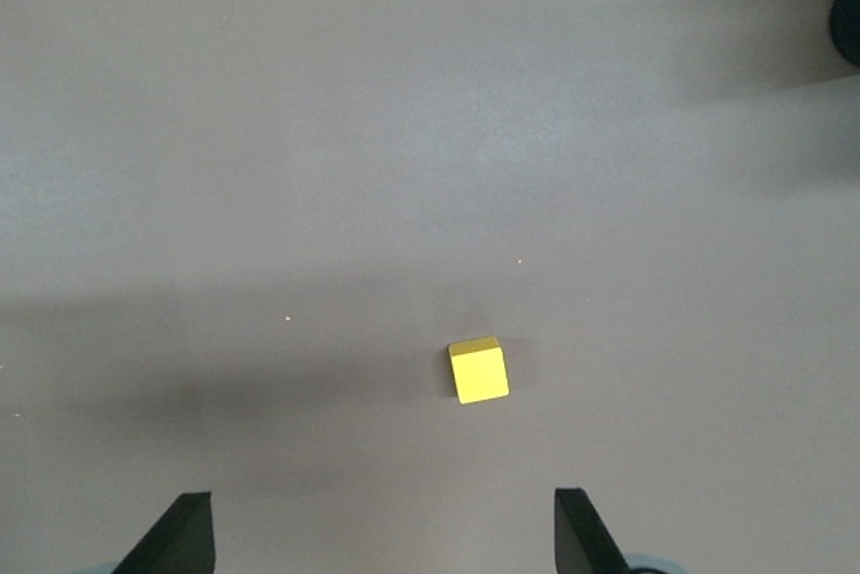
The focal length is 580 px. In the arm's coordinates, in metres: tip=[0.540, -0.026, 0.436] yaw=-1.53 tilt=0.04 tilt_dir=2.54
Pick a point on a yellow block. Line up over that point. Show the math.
Yellow block: at (481, 368)
Spot straight below the gripper: (418, 284)
Offset right in the image ≈ 0.062 m
Offset up in the image ≈ -0.077 m
Image right, in the arm's axes = (cos(yaw), sin(yaw)) = (cos(-1.53), sin(-1.53)) = (0.041, -0.999)
Image up, in the arm's axes = (-sin(yaw), cos(yaw)) = (0.999, 0.041)
Move = offset right × image right + offset up × image up = 0.062 × (0.041, -0.999) + (-0.077) × (0.999, 0.041) = (-0.074, -0.065) m
Target = tip + move = (0.540, -0.026) + (-0.074, -0.065) = (0.466, -0.091) m
Distance to move = √((-0.074)² + (-0.065)²) = 0.098 m
Lined up already (within 0.02 m)? 0.098 ≥ 0.02, so no
